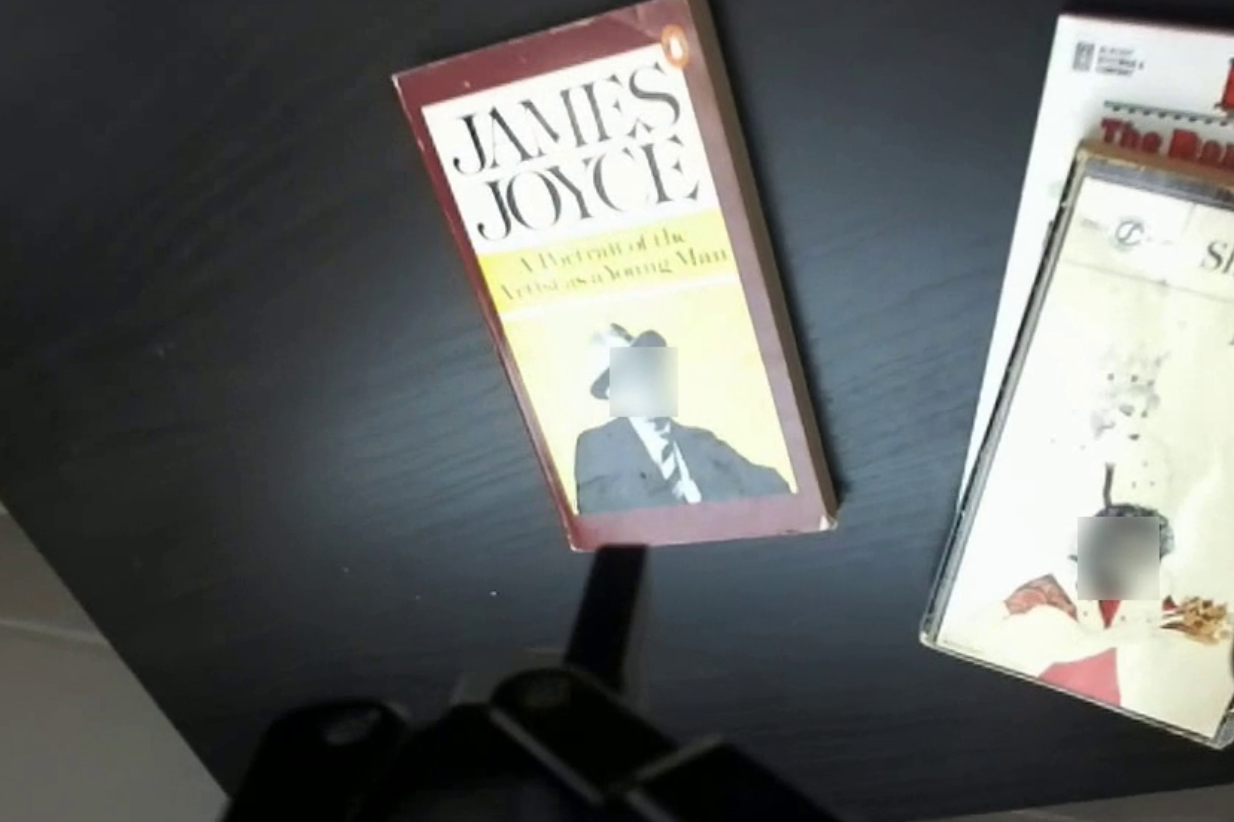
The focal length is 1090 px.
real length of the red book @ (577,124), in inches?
close to 7.1 inches

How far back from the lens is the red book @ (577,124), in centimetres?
Around 34.2 centimetres.

